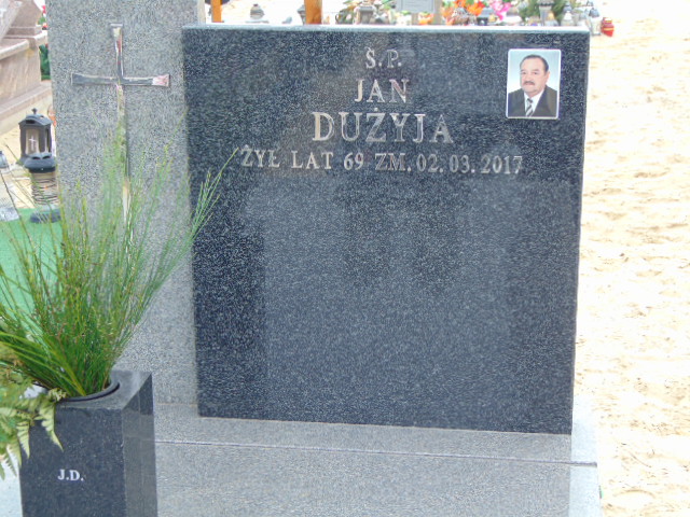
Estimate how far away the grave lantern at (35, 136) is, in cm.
657.0
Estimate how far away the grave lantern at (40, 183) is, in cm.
569.1
